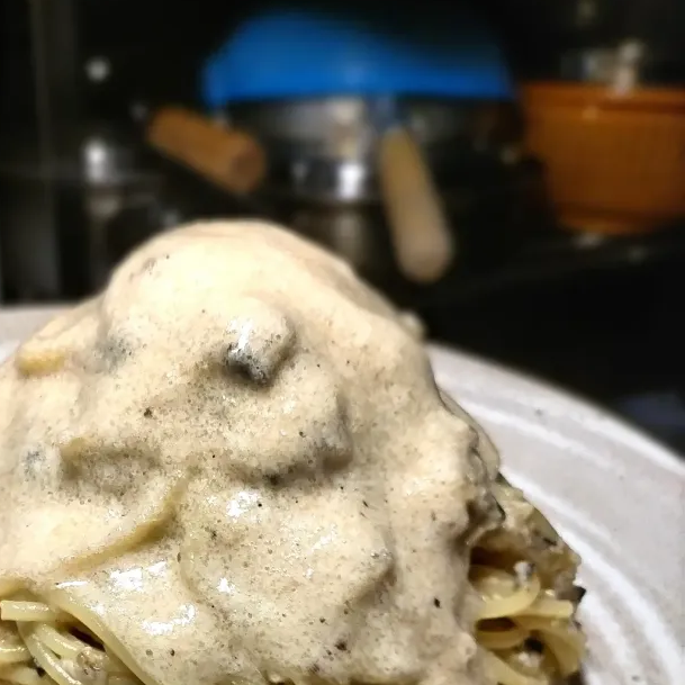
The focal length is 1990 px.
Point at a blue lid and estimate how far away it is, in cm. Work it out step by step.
Location: (357, 57)
Edge pixels: (205, 65), (501, 54)
Size in pixels = √((501 - 205)² + (65 - 54)²) = 296 px
Physical size ≈ 21.1 cm
Depth = focal length · physical size / size in pixels = 1990 · 21.1 / 296 = 141.9 cm
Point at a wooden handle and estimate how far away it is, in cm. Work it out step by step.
Location: (413, 208)
Edge pixels: (393, 127), (432, 280)
Size in pixels = √((432 - 393)² + (280 - 127)²) = 158 px
Physical size ≈ 10.7 cm
Depth = focal length · physical size / size in pixels = 1990 · 10.7 / 158 = 134.8 cm
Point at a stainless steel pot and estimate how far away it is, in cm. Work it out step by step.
Location: (354, 140)
Edge pixels: (239, 125), (519, 133)
Size in pixels = √((519 - 239)² + (133 - 125)²) = 280 px
Physical size ≈ 19.9 cm
Depth = focal length · physical size / size in pixels = 1990 · 19.9 / 280 = 141.4 cm
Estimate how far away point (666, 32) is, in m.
1.403
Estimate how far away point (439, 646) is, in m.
0.979
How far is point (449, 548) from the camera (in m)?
0.986
